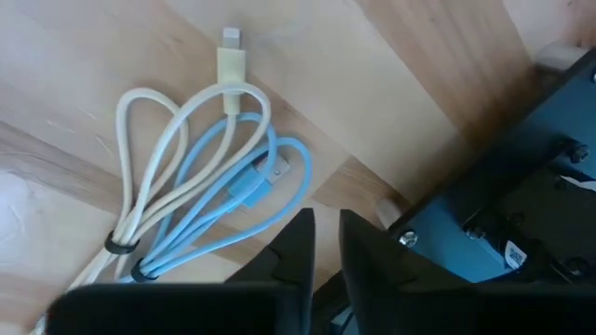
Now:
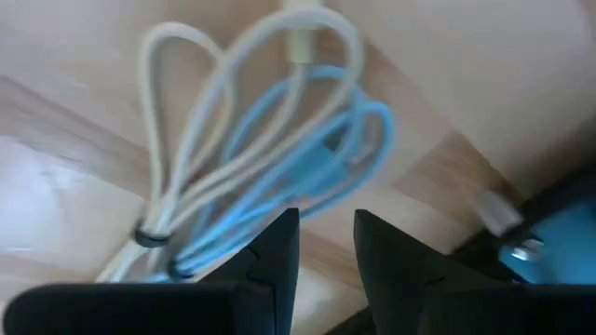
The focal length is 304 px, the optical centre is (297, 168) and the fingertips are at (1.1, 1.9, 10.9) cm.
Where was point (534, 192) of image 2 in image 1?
[418, 198]
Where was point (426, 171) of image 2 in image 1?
[335, 185]
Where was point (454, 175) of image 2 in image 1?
[356, 187]
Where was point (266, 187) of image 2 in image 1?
[209, 201]
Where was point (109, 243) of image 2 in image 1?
[79, 253]
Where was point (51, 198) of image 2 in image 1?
[36, 218]
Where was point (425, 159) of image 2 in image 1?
[332, 176]
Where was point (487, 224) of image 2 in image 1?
[385, 223]
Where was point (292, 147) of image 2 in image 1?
[233, 170]
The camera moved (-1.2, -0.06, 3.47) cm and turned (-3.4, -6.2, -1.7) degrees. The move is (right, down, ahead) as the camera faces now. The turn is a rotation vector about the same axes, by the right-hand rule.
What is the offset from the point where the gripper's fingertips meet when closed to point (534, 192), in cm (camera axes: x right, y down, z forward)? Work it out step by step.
Same point in image 1: (418, 198)
Lens distortion: small
Corrected for the turn = (418, 198) rotated by (3.4, 6.2, 1.7) degrees = (457, 185)
Shift in x = 457 - 534 = -77 px
Pixels from centre = 457 - 297 = 160 px
Depth = (focal length × move right - pixels from centre × move ahead) / shift = (304 × (-1.2) - 160 × 3.47) / (-77) = (-364.8 - 555.2) / (-77) = -920 / (-77) = 11.9 cm
Right of the camera = (x - centre x) × depth / focal length = (534 - 297) × 11.9 / 304 = 9.3 cm
Down from the camera = (y - centre y) × depth / focal length = (192 - 168) × 11.9 / 304 = 0.9 cm
From the fingertips = (right, down, depth) - fingertips = (9.3, 0.9, 11.9) - (1.1, 1.9, 10.9) = (8.2, -1.0, 1.0) cm
Between the fingers? no
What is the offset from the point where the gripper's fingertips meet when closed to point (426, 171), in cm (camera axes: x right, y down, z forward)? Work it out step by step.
Same point in image 1: (335, 185)
Lens distortion: small
Corrected for the turn = (335, 185) rotated by (3.4, 6.2, 1.7) degrees = (369, 169)
Shift in x = 369 - 426 = -57 px
Pixels from centre = 369 - 297 = 72 px
Depth = (focal length × move right - pixels from centre × move ahead) / shift = (304 × (-1.2) - 72 × 3.47) / (-57) = (-364.8 - 249.84) / (-57) = -614.64 / (-57) = 10.8 cm
Right of the camera = (x - centre x) × depth / focal length = (426 - 297) × 10.8 / 304 = 4.6 cm
Down from the camera = (y - centre y) × depth / focal length = (171 - 168) × 10.8 / 304 = 0.1 cm
From the fingertips = (right, down, depth) - fingertips = (4.6, 0.1, 10.8) - (1.1, 1.9, 10.9) = (3.5, -1.8, -0.1) cm
Between the fingers? maybe
